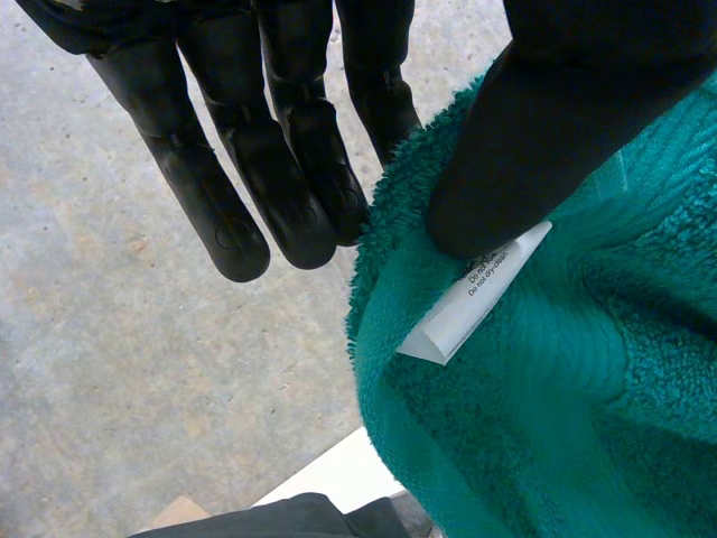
Input: Along the viewing direction, how far away is point <170, 295>, in metres? No need to be exact.
Output: 0.63
Input: Does the gap between the lens and point <114, 194> exceed 0.33 metres?
Output: Yes
Input: Q: distance between point <151, 460> and point <44, 122>, in metres? No need to be exact.
Output: 0.49
